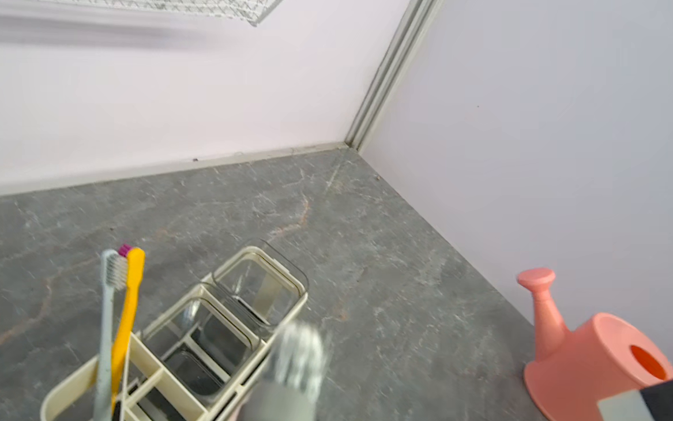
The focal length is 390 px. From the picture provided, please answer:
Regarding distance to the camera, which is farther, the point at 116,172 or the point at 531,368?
the point at 531,368

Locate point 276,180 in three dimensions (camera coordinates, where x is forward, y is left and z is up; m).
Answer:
(0.661, 0.106, 0.048)

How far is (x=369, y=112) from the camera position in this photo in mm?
852

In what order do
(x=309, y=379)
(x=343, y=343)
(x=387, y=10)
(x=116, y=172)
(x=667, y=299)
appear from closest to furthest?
1. (x=309, y=379)
2. (x=343, y=343)
3. (x=116, y=172)
4. (x=667, y=299)
5. (x=387, y=10)

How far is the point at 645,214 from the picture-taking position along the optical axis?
0.629 meters

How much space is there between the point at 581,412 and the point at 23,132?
742 millimetres

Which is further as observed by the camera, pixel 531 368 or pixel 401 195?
pixel 401 195

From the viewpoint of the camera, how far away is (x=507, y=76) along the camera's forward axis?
701mm

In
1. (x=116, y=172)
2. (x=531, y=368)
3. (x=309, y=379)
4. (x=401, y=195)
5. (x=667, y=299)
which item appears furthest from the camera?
(x=401, y=195)

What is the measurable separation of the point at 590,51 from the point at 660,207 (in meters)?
0.224

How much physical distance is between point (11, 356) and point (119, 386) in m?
0.144

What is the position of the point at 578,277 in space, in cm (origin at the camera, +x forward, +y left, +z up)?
(68.8, -36.7, -9.6)

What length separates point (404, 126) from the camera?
0.824 meters

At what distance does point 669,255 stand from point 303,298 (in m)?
0.539

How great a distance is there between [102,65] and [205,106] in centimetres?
16.5

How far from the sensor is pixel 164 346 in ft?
1.186

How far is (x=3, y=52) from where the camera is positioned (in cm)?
35.5

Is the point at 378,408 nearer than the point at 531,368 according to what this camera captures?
Yes

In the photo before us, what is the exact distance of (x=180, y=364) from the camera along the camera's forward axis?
0.358 m

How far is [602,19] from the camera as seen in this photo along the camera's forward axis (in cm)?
61.9

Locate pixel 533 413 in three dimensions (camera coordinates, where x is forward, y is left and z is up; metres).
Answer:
(0.542, -0.237, -0.236)

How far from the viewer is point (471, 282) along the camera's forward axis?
691 millimetres

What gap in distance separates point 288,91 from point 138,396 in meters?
0.546
